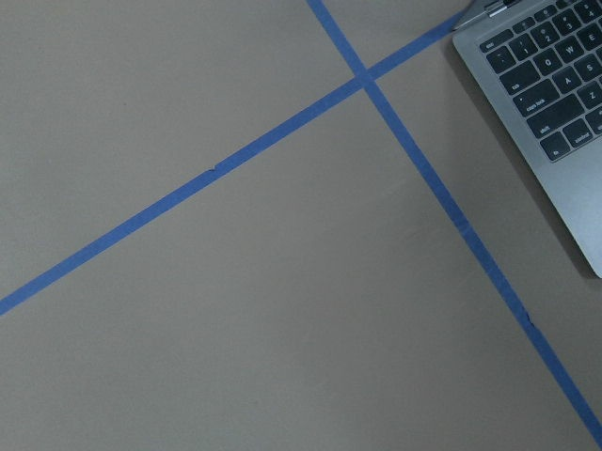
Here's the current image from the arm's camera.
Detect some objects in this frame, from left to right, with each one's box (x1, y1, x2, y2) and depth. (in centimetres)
blue tape: [0, 79, 361, 316], 33.7 cm
blue tape: [307, 0, 602, 449], 33.0 cm
silver laptop: [453, 0, 602, 277], 32.7 cm

